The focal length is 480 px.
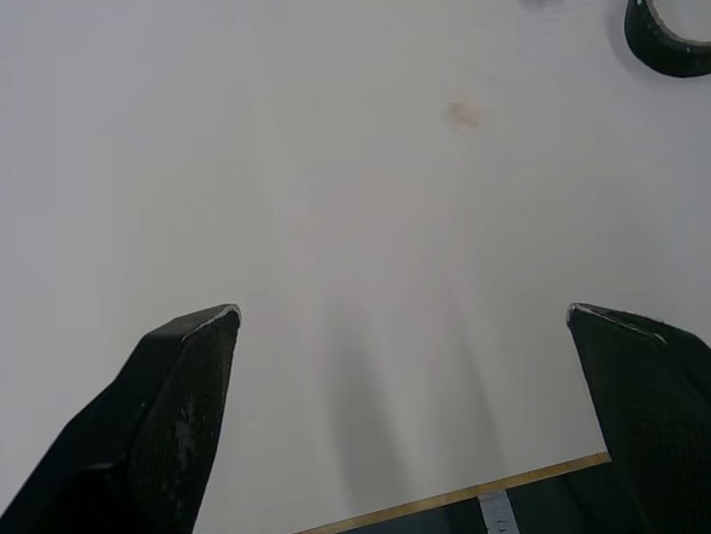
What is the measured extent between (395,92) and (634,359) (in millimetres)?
129

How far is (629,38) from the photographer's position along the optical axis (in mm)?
158

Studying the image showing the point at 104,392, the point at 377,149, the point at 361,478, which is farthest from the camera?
the point at 377,149

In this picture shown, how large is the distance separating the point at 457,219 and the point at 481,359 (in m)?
0.046

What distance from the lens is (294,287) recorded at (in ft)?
0.540

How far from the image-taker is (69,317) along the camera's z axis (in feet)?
0.603

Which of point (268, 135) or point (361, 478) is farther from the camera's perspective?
point (268, 135)

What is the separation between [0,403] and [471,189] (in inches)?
7.68

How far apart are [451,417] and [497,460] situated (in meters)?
0.018

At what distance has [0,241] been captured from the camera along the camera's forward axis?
0.202 metres

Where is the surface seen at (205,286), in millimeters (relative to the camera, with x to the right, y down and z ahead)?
(-54, 7, 173)

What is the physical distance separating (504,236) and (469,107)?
4.9cm

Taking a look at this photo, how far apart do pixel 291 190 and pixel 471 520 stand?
0.126 m

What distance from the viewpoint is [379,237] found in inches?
6.38

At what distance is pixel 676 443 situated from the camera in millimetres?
66

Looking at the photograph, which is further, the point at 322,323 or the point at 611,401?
the point at 322,323

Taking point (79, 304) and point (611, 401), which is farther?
point (79, 304)

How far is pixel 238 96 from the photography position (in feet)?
0.622

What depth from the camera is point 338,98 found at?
0.585ft

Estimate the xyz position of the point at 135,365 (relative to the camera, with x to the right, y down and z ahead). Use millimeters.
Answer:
(-32, 14, 69)

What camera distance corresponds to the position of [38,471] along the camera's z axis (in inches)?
2.21

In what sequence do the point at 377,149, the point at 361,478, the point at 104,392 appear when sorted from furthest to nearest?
1. the point at 377,149
2. the point at 361,478
3. the point at 104,392

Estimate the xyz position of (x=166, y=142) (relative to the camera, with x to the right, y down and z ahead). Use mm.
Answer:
(-76, -50, 192)
